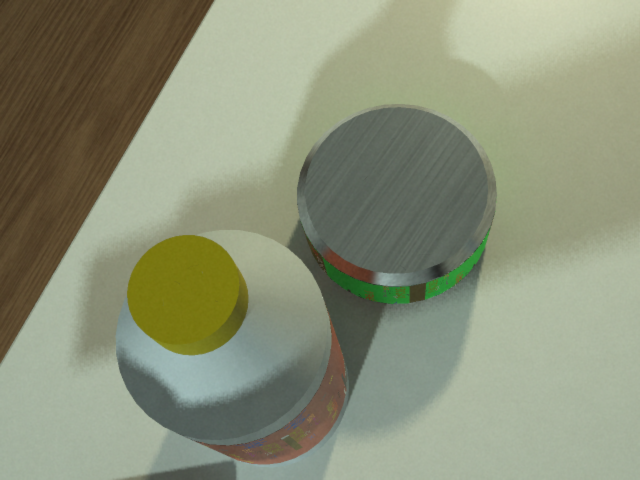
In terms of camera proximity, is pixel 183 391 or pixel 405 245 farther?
pixel 405 245

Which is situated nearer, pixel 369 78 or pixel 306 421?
pixel 306 421

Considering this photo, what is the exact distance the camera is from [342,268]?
12.74 inches

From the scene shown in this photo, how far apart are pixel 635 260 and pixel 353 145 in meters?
0.134

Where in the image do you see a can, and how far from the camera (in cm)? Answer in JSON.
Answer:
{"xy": [397, 203], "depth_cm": 32.8}

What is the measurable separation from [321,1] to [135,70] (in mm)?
1061

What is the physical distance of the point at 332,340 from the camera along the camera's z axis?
0.260 metres

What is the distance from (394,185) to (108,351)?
5.86 inches

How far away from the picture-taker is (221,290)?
0.204 m

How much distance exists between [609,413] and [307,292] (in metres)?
0.158

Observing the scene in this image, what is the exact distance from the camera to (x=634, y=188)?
1.171 ft

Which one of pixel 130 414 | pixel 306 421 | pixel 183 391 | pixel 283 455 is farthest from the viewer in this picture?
pixel 130 414

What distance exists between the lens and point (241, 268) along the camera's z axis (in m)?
0.227

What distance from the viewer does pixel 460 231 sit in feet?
1.053

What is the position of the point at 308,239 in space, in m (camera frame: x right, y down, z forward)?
(-0.005, 0.000, 0.333)

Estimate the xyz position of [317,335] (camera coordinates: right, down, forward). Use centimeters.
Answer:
(-0.1, 2.9, 23.9)

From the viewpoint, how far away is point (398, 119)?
34.2 centimetres

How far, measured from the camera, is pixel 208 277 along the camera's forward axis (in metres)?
0.205
